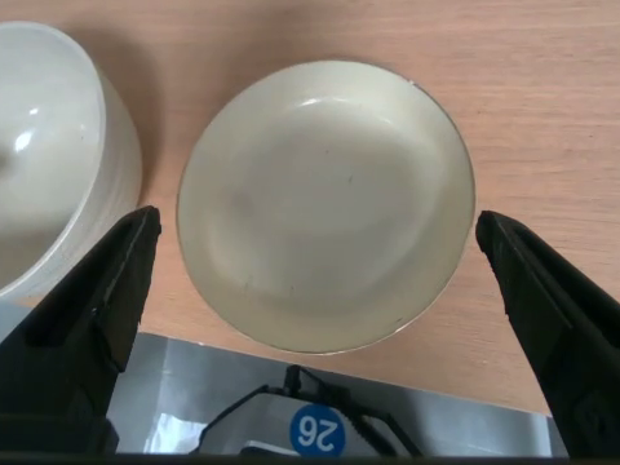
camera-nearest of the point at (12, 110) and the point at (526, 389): The point at (526, 389)
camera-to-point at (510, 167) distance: 19.3 cm
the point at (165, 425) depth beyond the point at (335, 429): 32.0 cm
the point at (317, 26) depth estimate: 23.4 cm
